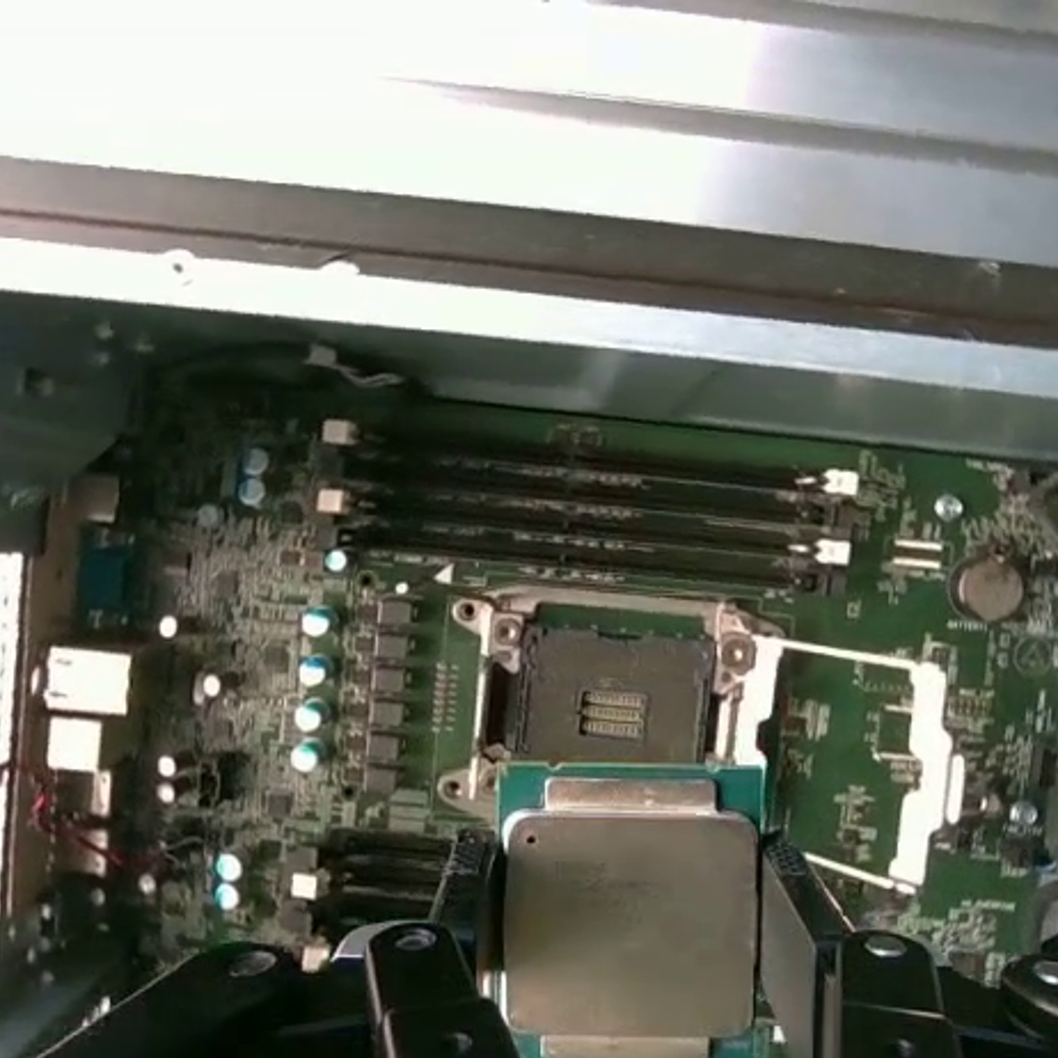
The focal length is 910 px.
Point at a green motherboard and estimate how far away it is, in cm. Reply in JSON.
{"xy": [885, 733], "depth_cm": 28.8}
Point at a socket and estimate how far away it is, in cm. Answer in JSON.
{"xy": [598, 690], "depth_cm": 28.3}
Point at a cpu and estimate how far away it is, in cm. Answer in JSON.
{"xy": [630, 928], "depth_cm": 14.8}
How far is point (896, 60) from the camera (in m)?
0.301
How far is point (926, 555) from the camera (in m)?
0.286
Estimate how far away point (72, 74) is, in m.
0.292
